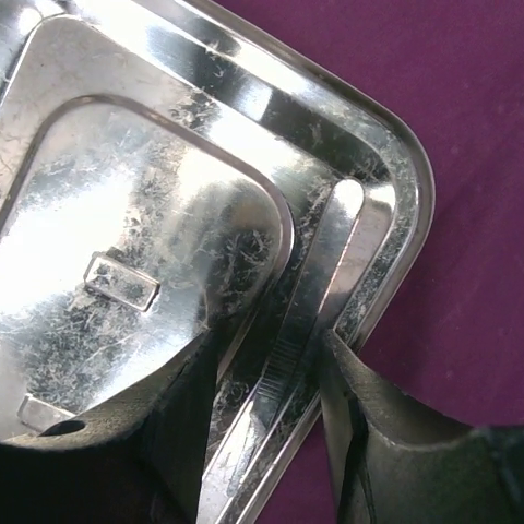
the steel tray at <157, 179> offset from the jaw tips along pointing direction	29 mm.
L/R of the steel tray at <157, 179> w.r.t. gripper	Left.
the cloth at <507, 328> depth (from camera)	145 mm.
